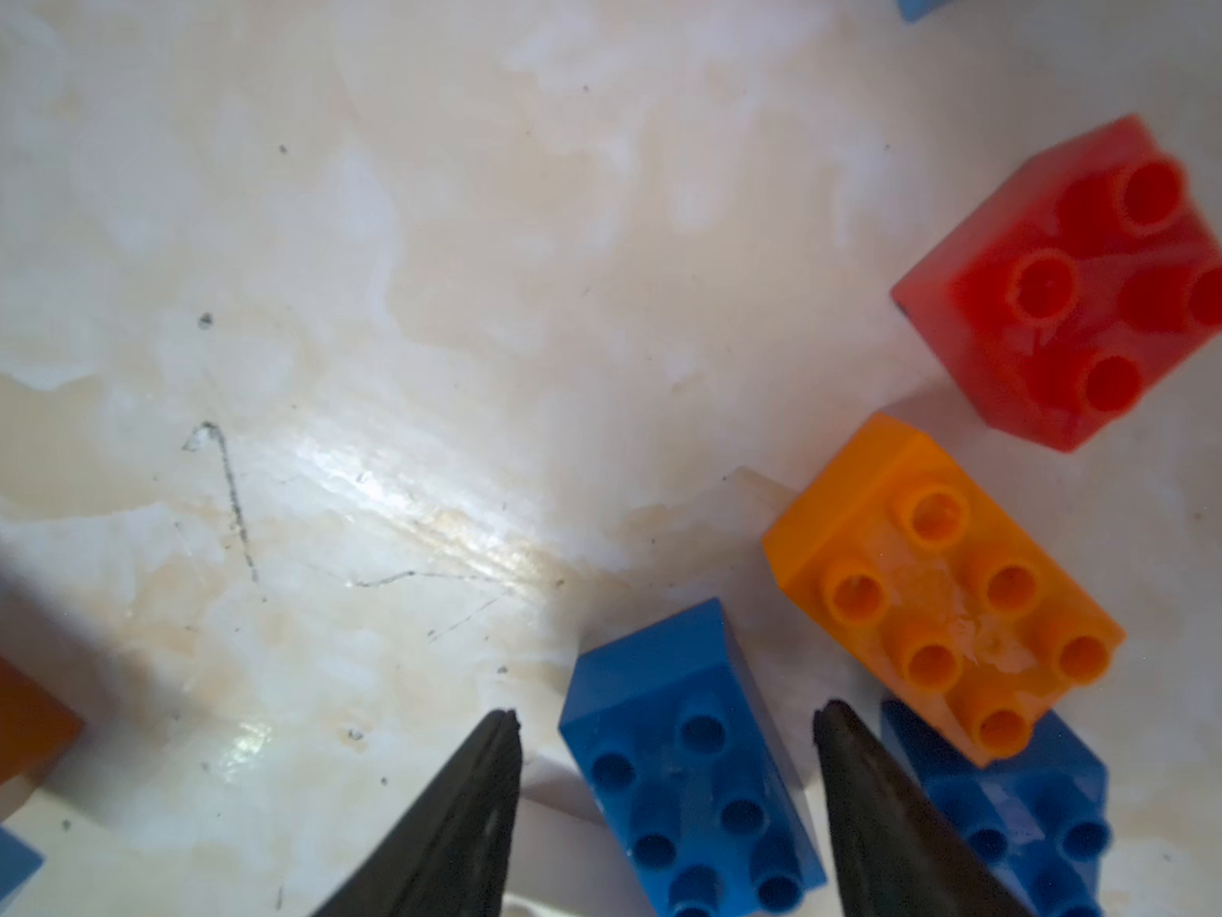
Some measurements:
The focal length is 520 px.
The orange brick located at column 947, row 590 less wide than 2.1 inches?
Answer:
yes
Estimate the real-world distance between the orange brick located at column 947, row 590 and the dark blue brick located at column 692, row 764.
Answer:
2 inches
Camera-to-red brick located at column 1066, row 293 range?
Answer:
3 inches
